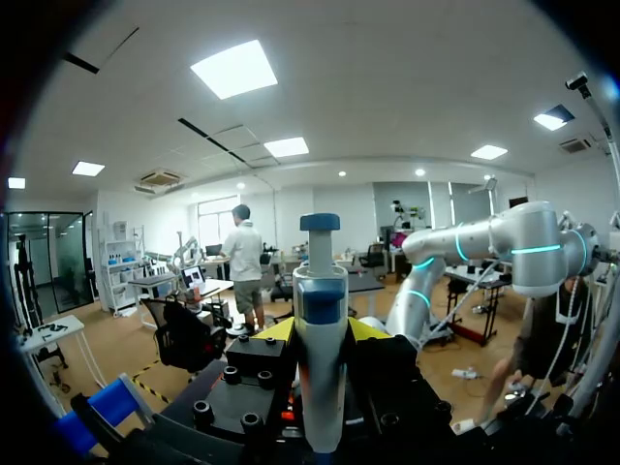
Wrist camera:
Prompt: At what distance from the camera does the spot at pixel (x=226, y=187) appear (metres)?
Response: 4.40 m

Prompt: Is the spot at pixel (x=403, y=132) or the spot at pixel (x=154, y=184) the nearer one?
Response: the spot at pixel (x=403, y=132)

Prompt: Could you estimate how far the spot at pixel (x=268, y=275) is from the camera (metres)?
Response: 3.81 m

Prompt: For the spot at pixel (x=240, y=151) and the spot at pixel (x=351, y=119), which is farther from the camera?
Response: the spot at pixel (x=240, y=151)

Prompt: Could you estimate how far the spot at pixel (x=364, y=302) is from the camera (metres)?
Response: 3.43 m

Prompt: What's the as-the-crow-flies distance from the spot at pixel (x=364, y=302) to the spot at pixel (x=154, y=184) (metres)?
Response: 4.82 m

